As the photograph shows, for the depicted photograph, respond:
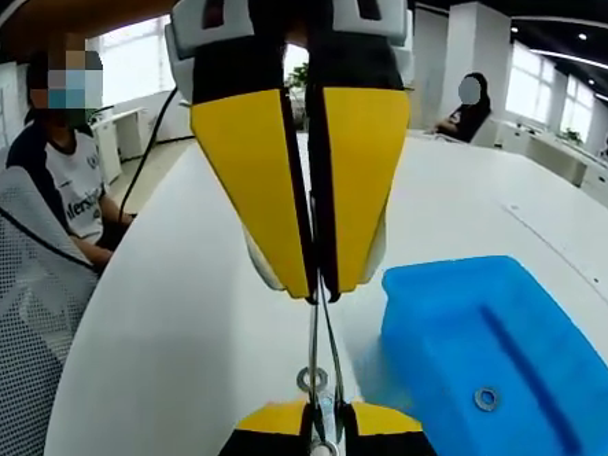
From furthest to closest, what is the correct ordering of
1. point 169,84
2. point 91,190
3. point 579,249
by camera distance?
1. point 169,84
2. point 91,190
3. point 579,249

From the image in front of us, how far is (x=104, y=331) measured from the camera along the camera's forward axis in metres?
0.189

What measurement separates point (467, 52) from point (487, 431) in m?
4.613

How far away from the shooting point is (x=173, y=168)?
0.550 m

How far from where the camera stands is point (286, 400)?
14.9 cm

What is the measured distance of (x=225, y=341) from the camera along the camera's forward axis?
189 millimetres

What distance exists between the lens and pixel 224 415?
0.457ft

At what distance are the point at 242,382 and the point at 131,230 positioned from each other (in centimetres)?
27.5

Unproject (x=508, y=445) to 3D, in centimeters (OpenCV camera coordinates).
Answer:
(12.0, 12.5, 10.2)

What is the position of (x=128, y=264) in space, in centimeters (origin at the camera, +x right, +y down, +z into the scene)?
(-18.9, 3.1, 27.0)

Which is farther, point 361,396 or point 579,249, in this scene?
point 579,249

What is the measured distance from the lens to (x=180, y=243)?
11.90 inches

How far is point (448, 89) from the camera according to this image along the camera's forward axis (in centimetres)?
364.0

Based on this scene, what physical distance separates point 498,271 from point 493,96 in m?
4.988

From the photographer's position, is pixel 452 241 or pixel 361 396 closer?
pixel 361 396

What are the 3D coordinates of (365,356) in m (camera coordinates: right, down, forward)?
(0.041, 0.085, 0.177)

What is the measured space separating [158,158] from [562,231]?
4.169 m

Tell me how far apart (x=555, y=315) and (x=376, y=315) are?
0.138 m

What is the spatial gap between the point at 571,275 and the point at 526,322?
19.1 centimetres

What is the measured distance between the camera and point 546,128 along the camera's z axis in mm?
3901

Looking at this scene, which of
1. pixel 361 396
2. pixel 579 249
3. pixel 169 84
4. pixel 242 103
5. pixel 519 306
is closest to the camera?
pixel 242 103

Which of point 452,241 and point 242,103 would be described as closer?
point 242,103

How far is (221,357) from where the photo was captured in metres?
0.176
